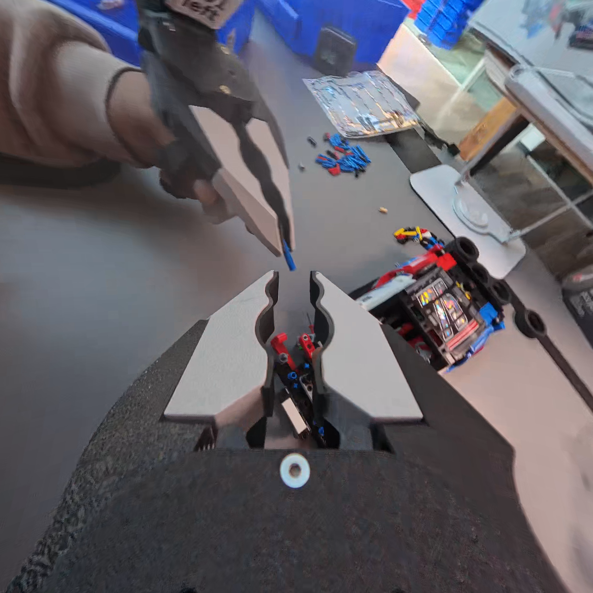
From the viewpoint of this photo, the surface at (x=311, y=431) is 8 inches away.
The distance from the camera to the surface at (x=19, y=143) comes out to 8 inches.
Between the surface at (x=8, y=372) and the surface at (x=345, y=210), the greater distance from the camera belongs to the surface at (x=345, y=210).
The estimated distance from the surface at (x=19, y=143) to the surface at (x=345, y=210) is 13 inches.
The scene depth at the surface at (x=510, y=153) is 106 inches.
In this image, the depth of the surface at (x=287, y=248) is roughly 7 inches.
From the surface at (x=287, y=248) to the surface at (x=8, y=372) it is 8 inches.
